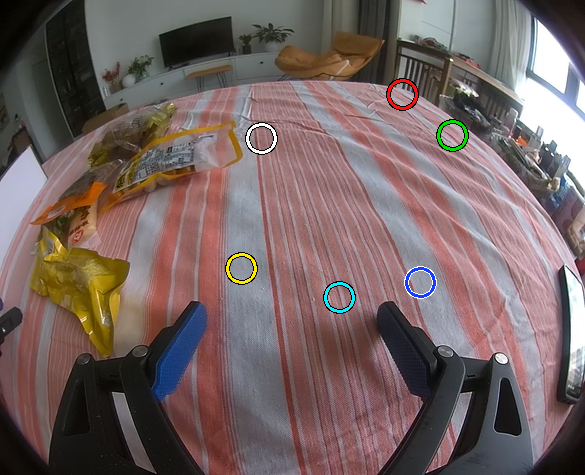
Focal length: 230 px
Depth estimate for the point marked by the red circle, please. Roughly 0.412 m.
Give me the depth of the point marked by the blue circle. Roughly 0.128 m.
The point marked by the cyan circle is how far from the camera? Roughly 0.125 m.
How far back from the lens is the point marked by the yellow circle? Roughly 0.137 m.
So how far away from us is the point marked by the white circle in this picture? Roughly 0.236 m.
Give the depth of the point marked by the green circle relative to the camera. Roughly 0.279 m.
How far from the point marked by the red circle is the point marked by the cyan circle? Roughly 0.544 m.
